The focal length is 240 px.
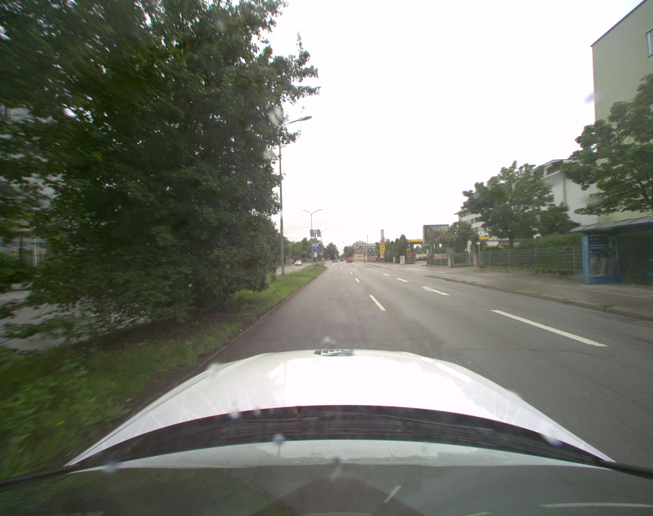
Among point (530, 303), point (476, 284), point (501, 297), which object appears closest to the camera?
point (530, 303)

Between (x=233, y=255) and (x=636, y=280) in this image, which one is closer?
(x=233, y=255)

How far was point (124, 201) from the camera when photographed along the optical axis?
4.20 metres

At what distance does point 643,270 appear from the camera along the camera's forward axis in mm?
9615

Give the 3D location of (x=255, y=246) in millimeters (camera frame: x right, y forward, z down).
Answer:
(-1982, 6384, -257)

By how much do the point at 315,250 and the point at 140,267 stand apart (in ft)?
117

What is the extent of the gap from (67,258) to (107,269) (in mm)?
838

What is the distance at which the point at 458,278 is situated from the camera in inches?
666

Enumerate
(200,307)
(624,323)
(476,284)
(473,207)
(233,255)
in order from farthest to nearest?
(473,207), (476,284), (624,323), (200,307), (233,255)

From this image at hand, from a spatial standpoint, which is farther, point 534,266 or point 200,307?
point 534,266

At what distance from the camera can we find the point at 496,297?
9644 millimetres

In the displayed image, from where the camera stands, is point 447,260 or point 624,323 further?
point 447,260

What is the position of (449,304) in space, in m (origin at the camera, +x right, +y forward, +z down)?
(3.92, 8.10, 1.57)

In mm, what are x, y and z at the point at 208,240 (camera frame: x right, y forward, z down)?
(-2516, 5039, -321)

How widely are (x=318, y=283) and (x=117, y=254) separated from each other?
12.2 metres

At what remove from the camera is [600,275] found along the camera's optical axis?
10.8 m

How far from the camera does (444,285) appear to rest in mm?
14086

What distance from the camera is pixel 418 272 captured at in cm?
2603

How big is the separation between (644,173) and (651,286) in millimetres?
4414

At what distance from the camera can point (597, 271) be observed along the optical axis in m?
10.8

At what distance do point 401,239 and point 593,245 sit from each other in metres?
42.5

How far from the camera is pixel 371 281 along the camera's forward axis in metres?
16.8

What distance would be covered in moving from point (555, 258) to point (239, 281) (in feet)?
58.5
